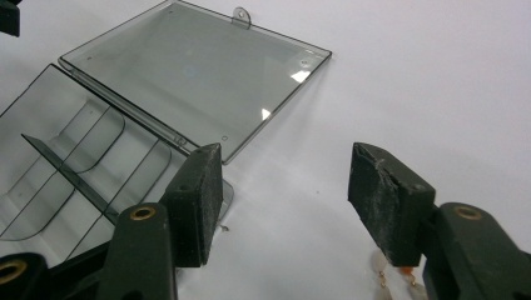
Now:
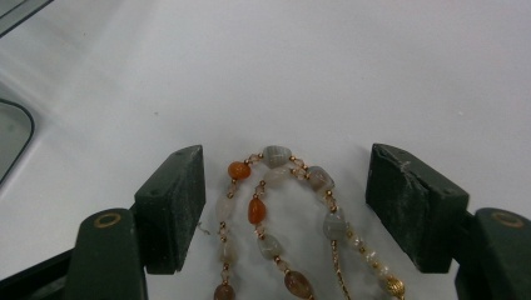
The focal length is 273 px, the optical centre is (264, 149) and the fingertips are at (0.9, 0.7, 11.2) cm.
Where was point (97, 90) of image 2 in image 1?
[272, 176]
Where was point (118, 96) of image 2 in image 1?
[288, 180]
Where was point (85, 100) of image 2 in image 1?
[264, 182]
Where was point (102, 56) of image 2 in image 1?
[275, 153]
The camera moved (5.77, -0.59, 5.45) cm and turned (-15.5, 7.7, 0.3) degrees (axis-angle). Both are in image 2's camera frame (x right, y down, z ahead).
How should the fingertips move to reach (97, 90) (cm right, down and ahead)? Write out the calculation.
Match in image 1: (272, 176)
Lens distortion: small
With the camera's turn undone = (272, 176) rotated by (15.5, -7.7, -0.3) degrees = (235, 101)
Shift in x = 235 - 97 = 138 px
Pixels from centre = 235 - 264 = -29 px
Depth = (focal length · move right - pixels from centre · move ahead) / shift = (273 · 5.77 - (-29) · 5.45) / 138 = (1575.21 - (-158.05)) / 138 = 1733.26 / 138 = 12.6 cm
Right of the camera = (x - centre x) · depth / focal length = (97 - 264) · 12.6 / 273 = -7.7 cm
Down from the camera = (y - centre y) · depth / focal length = (90 - 149) · 12.6 / 273 = -2.7 cm
From the fingertips = (right, down, depth) - fingertips = (-7.7, -2.7, 12.6) - (0.9, 0.7, 11.2) = (-8.6, -3.4, 1.4) cm
If I closed now, would that point be between the fingertips? no
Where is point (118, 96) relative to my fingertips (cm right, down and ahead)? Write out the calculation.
Match in image 1: (288, 180)
Lens distortion: small
With the camera's turn undone = (288, 180) rotated by (15.5, -7.7, -0.3) degrees = (251, 106)
Shift in x = 251 - 118 = 133 px
Pixels from centre = 251 - 264 = -13 px
Depth = (focal length · move right - pixels from centre · move ahead) / shift = (273 · 5.77 - (-13) · 5.45) / 133 = (1575.21 - (-70.85)) / 133 = 1646.06 / 133 = 12.4 cm
Right of the camera = (x - centre x) · depth / focal length = (118 - 264) · 12.4 / 273 = -6.6 cm
Down from the camera = (y - centre y) · depth / focal length = (96 - 149) · 12.4 / 273 = -2.4 cm
From the fingertips = (right, down, depth) - fingertips = (-6.6, -2.4, 12.4) - (0.9, 0.7, 11.2) = (-7.5, -3.1, 1.2) cm
If I closed now, would that point be between the fingertips? no
